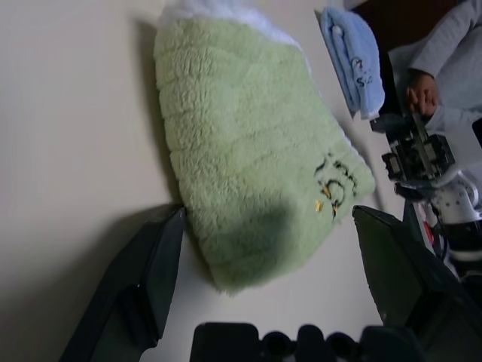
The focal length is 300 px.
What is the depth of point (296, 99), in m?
0.183
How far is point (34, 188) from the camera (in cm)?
8.9
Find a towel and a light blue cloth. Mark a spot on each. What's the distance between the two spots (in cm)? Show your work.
Towel: pixel (269, 173), depth ≈ 14.8 cm
Light blue cloth: pixel (349, 37), depth ≈ 42.2 cm
Difference across the image ≈ 24.7 cm
Depth difference = 42.2 - 14.8 = 27.4 cm
Straight-line distance = √(difference across the image² + depth difference²) = √(24.7² + 27.4²) = 36.9 cm
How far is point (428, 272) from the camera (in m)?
0.077
